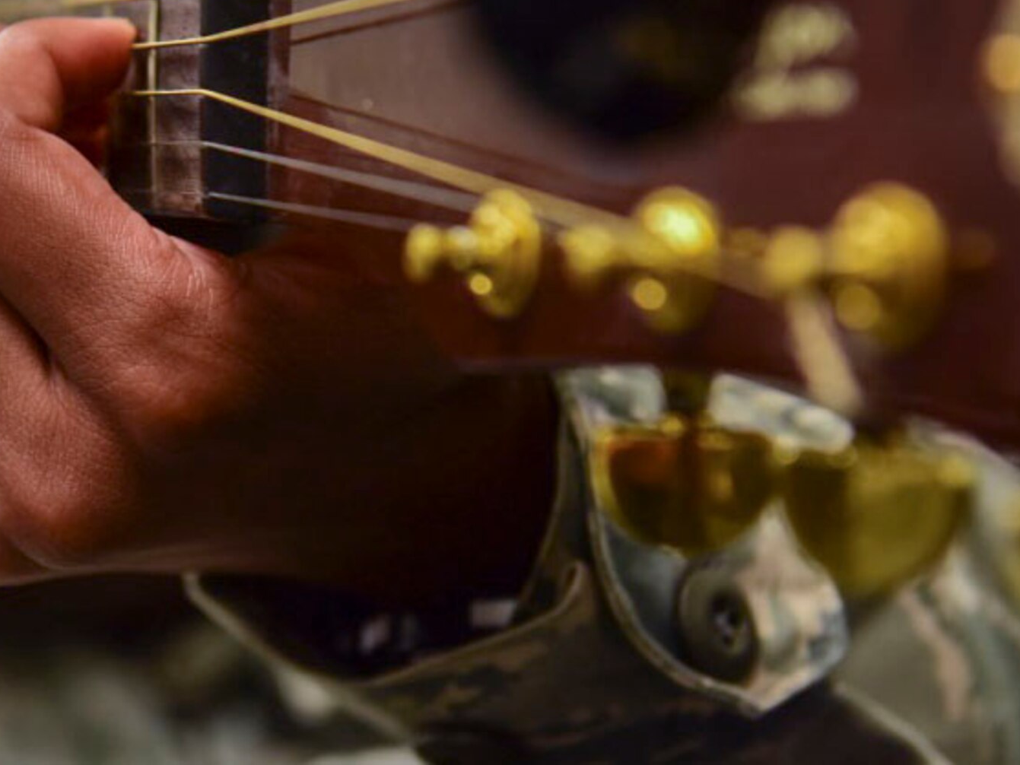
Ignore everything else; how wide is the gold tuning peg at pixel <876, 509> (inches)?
approximately 0.7 inches
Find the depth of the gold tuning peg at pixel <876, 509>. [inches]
approximately 11.8 inches
